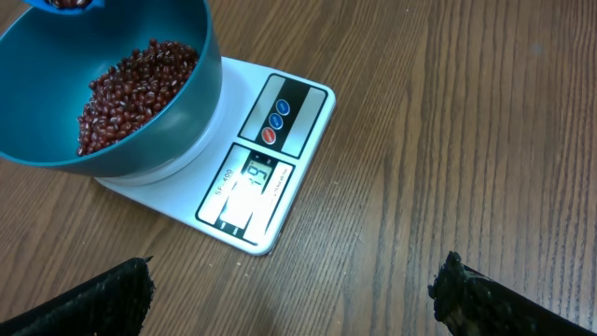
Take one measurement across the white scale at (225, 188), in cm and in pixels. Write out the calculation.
Physical span ≈ 15.1 cm
Opposite edges: (181, 221), (252, 63)
Span in the image = √((252 − 181)² + (221 − 63)²) = 173 px
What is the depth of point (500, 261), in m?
0.202
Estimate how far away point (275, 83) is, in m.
0.266
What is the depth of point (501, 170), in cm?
22.5
